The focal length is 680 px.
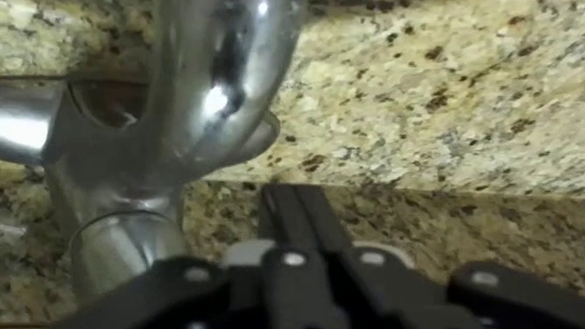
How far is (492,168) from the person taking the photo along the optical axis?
1.366 ft

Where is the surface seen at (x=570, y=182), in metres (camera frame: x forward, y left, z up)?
(0.454, -0.167, -0.011)

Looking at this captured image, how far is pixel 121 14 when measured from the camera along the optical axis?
0.249 meters

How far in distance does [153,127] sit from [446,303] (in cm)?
10.8

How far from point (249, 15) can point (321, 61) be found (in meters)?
0.135

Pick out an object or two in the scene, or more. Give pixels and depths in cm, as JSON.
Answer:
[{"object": "chrome faucet", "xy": [224, 37], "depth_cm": 17.0}]

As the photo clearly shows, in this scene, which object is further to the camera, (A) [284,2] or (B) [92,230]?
(B) [92,230]

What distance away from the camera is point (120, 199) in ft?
0.794

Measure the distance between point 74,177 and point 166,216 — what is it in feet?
0.124

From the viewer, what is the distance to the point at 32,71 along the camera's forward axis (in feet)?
0.842

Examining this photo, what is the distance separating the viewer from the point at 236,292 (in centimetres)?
12.6

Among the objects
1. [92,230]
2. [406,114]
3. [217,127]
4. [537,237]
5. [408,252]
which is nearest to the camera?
[217,127]

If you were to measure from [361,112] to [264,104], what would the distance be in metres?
0.159

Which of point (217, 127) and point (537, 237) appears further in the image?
point (537, 237)

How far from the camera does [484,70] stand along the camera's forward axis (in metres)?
0.332

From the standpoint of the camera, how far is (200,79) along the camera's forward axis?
0.177 metres

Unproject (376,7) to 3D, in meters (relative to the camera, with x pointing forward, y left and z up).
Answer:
(0.284, -0.033, 0.063)

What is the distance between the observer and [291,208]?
15.4 cm
